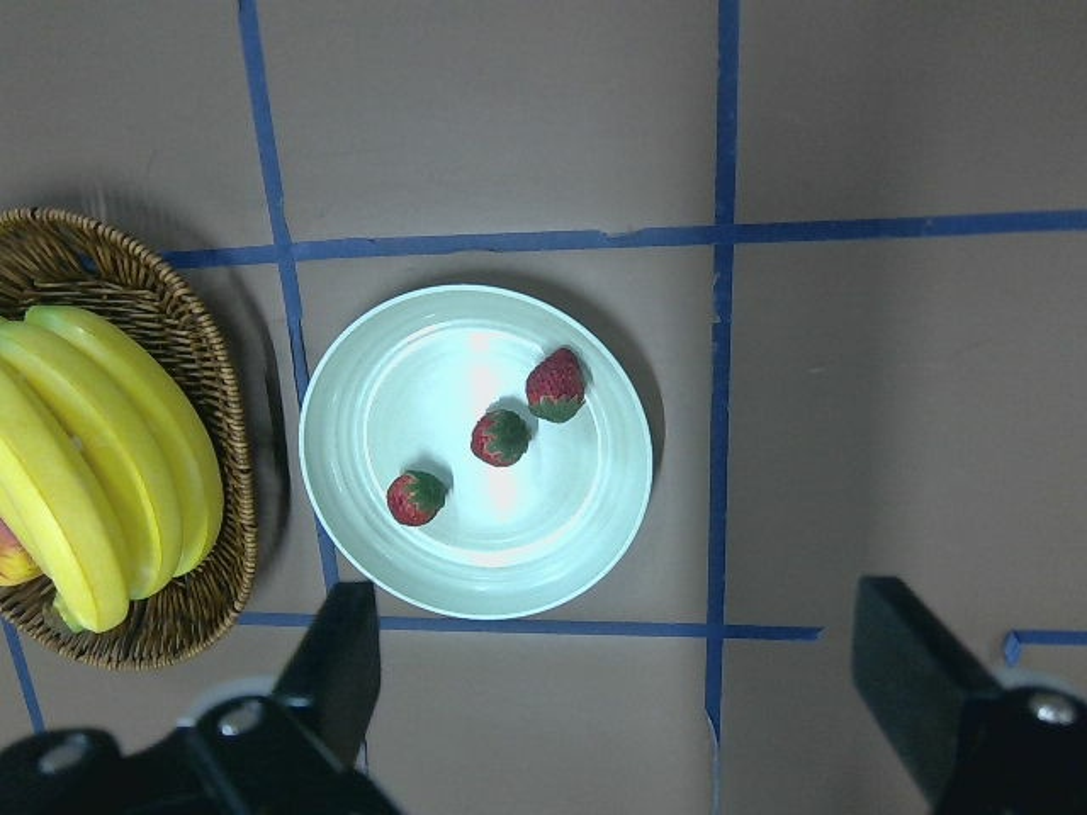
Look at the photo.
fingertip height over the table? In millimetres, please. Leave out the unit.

283

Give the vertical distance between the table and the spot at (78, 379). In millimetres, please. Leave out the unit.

73

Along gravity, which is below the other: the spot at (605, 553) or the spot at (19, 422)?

spot at (605, 553)

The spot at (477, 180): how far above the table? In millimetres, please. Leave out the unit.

0

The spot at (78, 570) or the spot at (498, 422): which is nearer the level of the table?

spot at (498, 422)

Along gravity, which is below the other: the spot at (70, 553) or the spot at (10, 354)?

spot at (10, 354)

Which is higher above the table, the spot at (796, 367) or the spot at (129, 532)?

spot at (129, 532)

